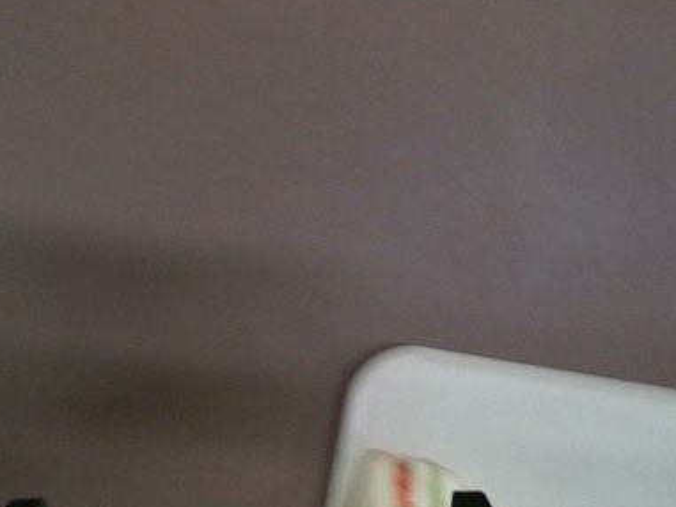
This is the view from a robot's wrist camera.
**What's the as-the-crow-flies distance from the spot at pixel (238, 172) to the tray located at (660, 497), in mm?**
274

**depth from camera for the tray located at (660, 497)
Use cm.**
35.3

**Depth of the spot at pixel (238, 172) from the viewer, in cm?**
33.8

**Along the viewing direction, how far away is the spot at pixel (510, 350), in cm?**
34.7

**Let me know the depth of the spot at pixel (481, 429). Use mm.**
347

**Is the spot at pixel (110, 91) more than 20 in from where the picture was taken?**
nope

